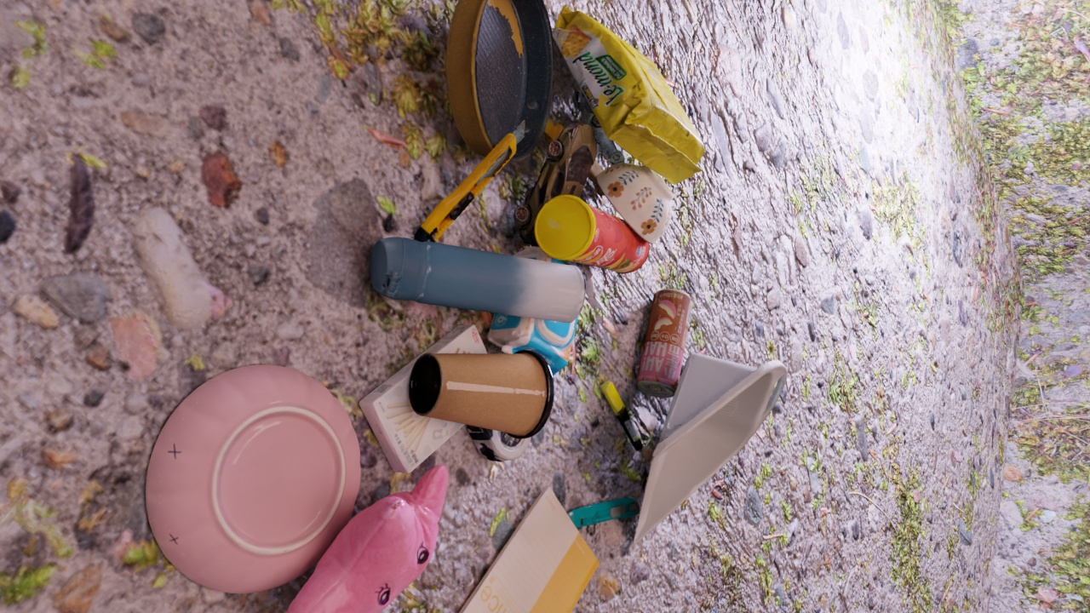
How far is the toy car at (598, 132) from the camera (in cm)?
103.9
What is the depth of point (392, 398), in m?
0.794
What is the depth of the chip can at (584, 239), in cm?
94.4
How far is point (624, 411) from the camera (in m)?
1.046
